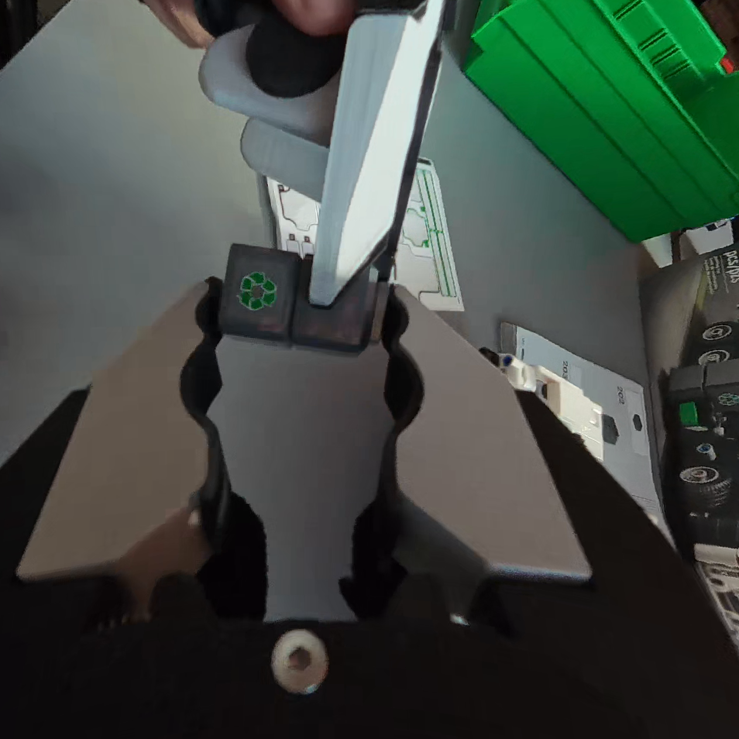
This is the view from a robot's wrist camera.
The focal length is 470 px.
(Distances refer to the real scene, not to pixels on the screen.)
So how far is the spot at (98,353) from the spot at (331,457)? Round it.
Approx. 12 cm

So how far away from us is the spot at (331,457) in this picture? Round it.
Approx. 24 cm

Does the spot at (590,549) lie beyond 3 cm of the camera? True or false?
True

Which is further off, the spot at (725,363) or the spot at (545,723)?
The spot at (725,363)

